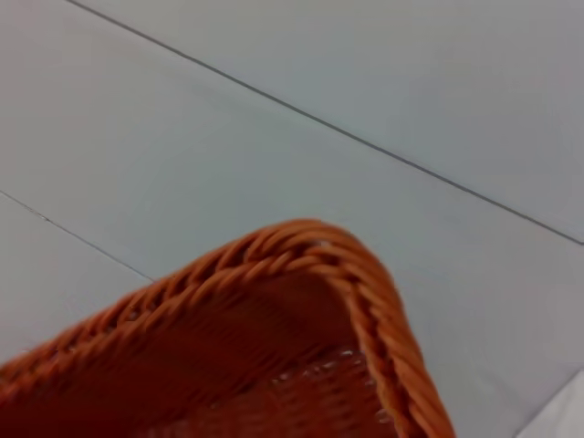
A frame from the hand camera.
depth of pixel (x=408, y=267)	620 mm.
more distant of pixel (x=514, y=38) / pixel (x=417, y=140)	Pixel (x=417, y=140).
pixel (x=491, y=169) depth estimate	528 mm.
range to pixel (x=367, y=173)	587 mm.
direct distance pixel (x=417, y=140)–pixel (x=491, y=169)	74 mm.
